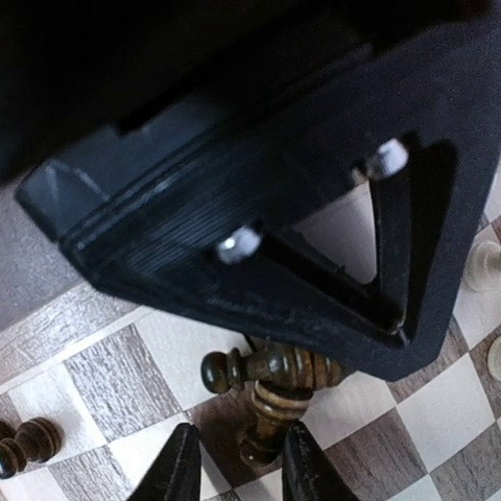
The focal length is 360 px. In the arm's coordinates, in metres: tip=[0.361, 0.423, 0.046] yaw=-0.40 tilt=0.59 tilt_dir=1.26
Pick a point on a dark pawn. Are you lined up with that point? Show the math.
Dark pawn: pixel (38, 440)
Going straight down, the gripper lands at: (240, 437)
Error right in the picture ≈ -0.065 m
Error up in the picture ≈ -0.007 m
Picture right, in the arm's axes = (cos(yaw), sin(yaw)) = (cos(-0.40), sin(-0.40)) = (0.921, -0.389)
Picture up, in the arm's axes = (-sin(yaw), cos(yaw)) = (0.389, 0.921)
Move = error right × picture right + error up × picture up = -0.065 × (0.921, -0.389) + (-0.007) × (0.389, 0.921) = (-0.063, 0.019) m
Target = tip + move = (0.361, 0.423) + (-0.063, 0.019) = (0.298, 0.442) m
Distance to move = √((-0.063)² + 0.019²) = 0.066 m
Lined up (within 0.02 m)? 0.066 ≥ 0.02, so no
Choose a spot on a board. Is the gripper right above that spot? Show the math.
Board: pixel (98, 364)
Going straight down, the gripper lands at: (240, 437)
Error right in the picture ≈ -0.044 m
Error up in the picture ≈ 0.019 m
Picture right, in the arm's axes = (cos(yaw), sin(yaw)) = (cos(-0.40), sin(-0.40)) = (0.921, -0.389)
Picture up, in the arm's axes = (-sin(yaw), cos(yaw)) = (0.389, 0.921)
Move = error right × picture right + error up × picture up = -0.044 × (0.921, -0.389) + 0.019 × (0.389, 0.921) = (-0.033, 0.035) m
Target = tip + move = (0.361, 0.423) + (-0.033, 0.035) = (0.328, 0.458) m
Distance to move = √((-0.033)² + 0.035²) = 0.048 m
Lined up (within 0.02 m)? 0.048 ≥ 0.02, so no
